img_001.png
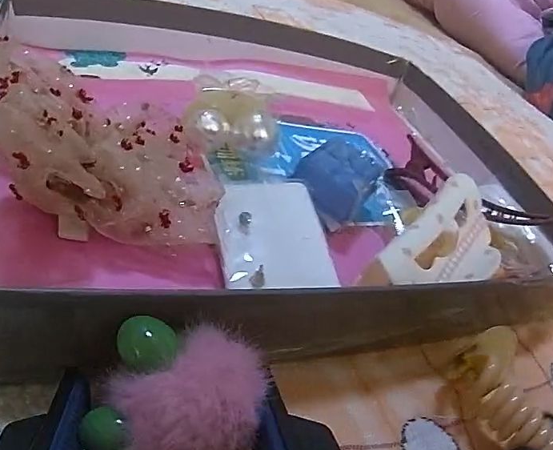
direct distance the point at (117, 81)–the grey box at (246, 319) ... 18.4 cm
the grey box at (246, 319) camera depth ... 12.2 cm
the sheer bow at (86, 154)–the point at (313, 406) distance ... 10.4 cm
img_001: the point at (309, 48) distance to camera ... 33.7 cm
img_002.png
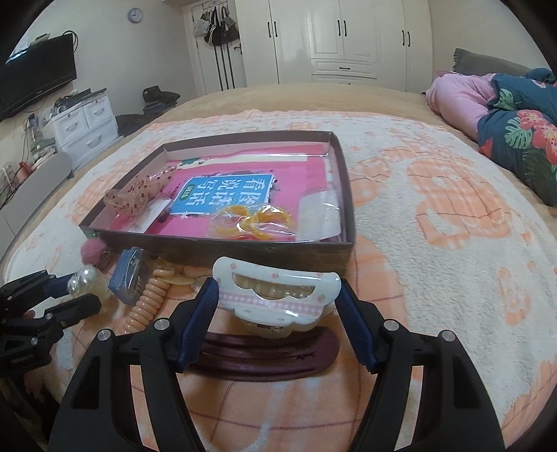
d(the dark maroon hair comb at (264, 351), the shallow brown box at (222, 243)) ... 7.6 cm
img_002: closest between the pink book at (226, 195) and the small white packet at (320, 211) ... The small white packet
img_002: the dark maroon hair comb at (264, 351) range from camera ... 11.1 cm
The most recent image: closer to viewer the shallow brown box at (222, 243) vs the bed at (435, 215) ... The shallow brown box
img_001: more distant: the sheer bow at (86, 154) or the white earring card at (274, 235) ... The white earring card
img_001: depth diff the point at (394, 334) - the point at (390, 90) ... -21.7 cm
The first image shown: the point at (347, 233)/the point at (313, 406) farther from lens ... The point at (347, 233)
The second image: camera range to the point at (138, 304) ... 13.0 cm
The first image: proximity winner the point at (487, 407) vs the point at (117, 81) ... The point at (487, 407)
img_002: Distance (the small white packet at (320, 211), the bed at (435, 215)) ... 13.5 cm
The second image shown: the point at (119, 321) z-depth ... 13.2 cm
